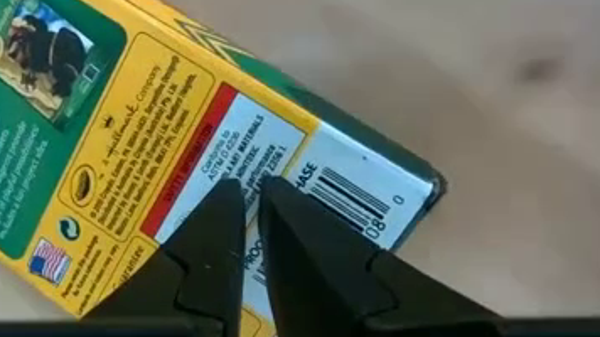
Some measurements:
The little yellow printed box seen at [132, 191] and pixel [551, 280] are 78 mm apart.
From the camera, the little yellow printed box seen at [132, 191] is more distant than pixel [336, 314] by 34 mm.
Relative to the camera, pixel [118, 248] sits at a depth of 108 mm.
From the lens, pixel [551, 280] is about 108 mm away.
